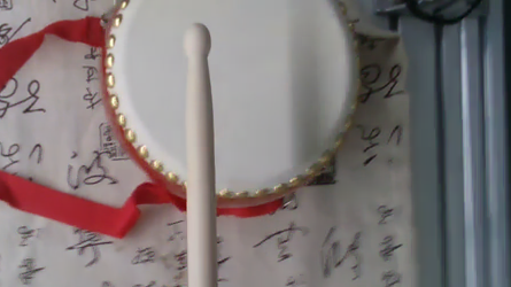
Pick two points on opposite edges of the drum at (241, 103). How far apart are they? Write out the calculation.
Physical size ≈ 15.8 cm
Opposite edges: (109, 103), (355, 103)
Size in the image = 355 − 109 = 246 px
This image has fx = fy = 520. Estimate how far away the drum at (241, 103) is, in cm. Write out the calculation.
Depth = focal length × physical size / size in the image = 520 × 15.8 / 246 = 33.4 cm
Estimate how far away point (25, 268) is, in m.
0.435
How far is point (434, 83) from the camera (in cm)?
45.3
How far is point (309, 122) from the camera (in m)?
0.331
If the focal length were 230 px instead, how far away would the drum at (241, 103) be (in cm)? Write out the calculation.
Depth = focal length × physical size / size in the image = 230 × 15.8 / 246 = 14.8 cm
